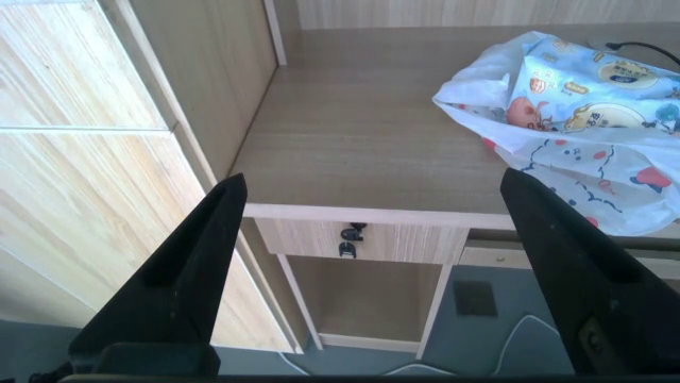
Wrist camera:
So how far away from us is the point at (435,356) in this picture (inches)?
36.0

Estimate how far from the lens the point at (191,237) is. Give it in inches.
3.9

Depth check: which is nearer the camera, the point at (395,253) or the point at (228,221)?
point at (228,221)

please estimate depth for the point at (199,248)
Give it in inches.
3.7

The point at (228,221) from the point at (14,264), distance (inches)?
30.1

